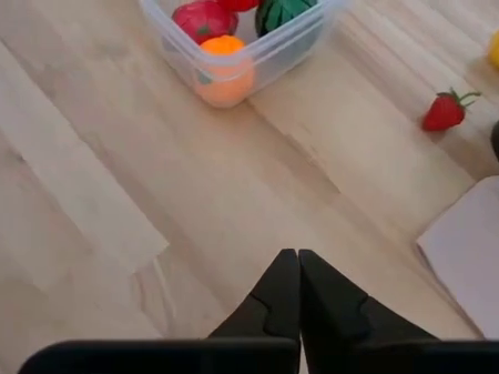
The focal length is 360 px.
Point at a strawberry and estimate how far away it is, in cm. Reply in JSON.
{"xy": [444, 117], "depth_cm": 33.8}
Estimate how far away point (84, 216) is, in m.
0.28
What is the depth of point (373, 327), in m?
0.06
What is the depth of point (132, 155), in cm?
30.7
